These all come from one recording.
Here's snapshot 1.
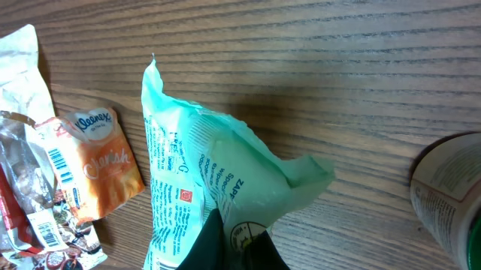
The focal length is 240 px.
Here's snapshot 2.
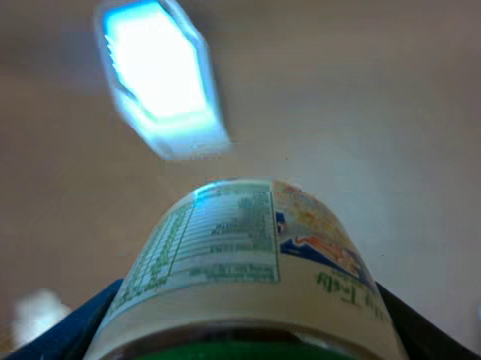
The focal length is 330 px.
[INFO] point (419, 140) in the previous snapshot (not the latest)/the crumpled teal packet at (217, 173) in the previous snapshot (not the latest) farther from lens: Point (419, 140) in the previous snapshot (not the latest)
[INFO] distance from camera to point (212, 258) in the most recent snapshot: 0.066 m
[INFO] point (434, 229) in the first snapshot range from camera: 0.119 m
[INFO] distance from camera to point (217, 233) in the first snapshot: 0.074 m
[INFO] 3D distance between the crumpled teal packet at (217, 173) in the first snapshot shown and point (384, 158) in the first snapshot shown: 0.119 m
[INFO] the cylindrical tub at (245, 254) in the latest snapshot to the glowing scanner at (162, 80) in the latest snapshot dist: 0.291 m
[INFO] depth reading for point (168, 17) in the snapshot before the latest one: 0.176 m
